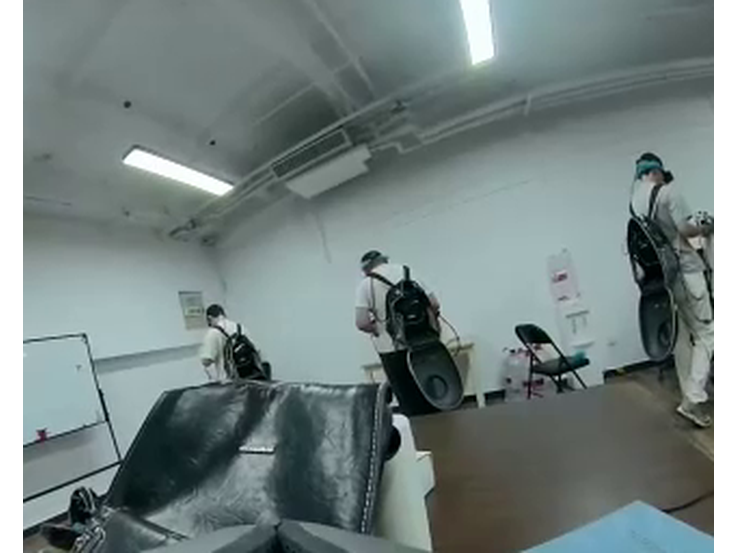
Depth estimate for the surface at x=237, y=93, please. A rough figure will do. 3.0 m.
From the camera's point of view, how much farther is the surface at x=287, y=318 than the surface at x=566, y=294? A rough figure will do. 1.0 m.
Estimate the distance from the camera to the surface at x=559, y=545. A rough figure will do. 0.3 m.
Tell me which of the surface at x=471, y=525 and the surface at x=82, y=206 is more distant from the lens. The surface at x=82, y=206.
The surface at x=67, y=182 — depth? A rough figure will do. 2.5 m.
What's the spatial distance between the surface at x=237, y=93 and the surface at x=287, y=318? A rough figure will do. 2.8 m.
